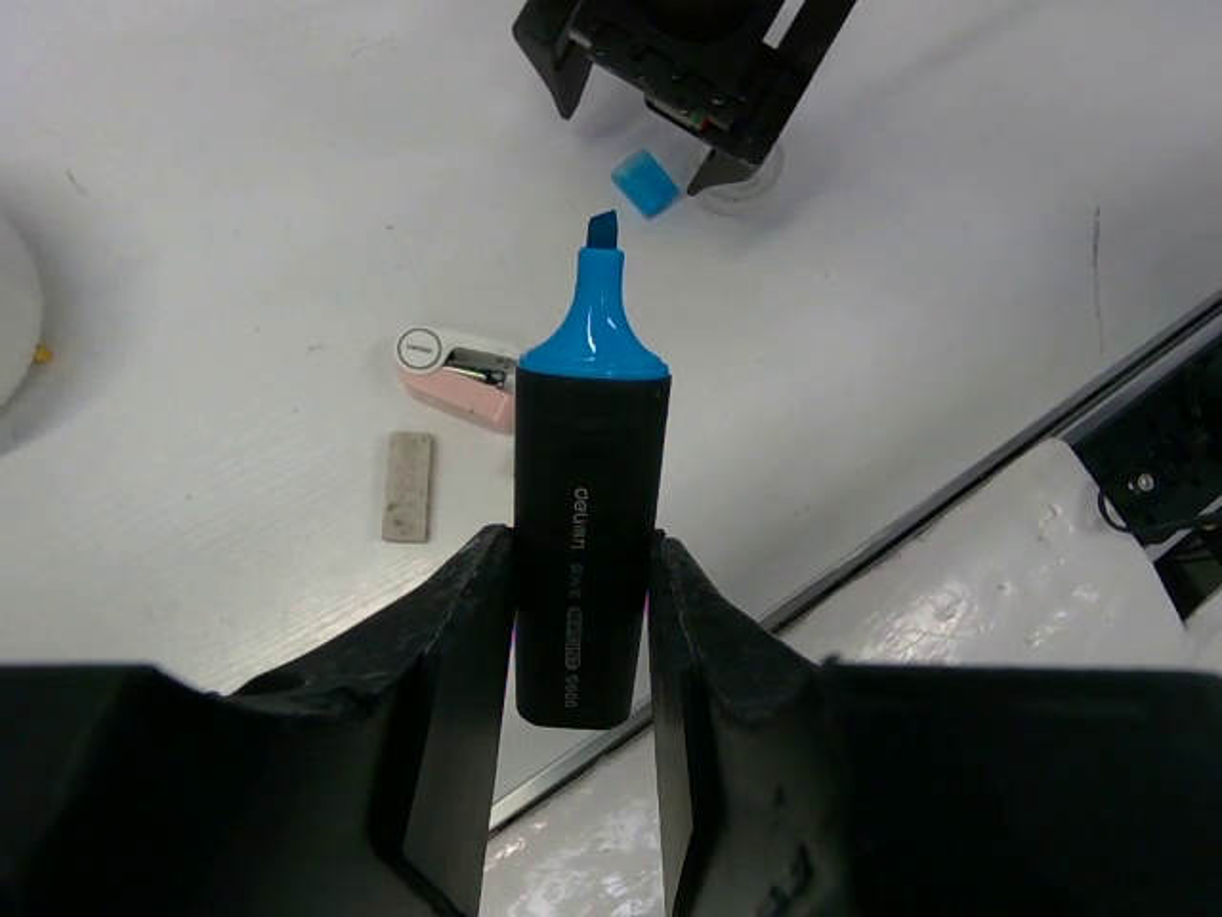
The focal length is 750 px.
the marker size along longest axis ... 0.100 m
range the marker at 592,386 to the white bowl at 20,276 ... 0.337 m
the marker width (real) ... 0.026 m
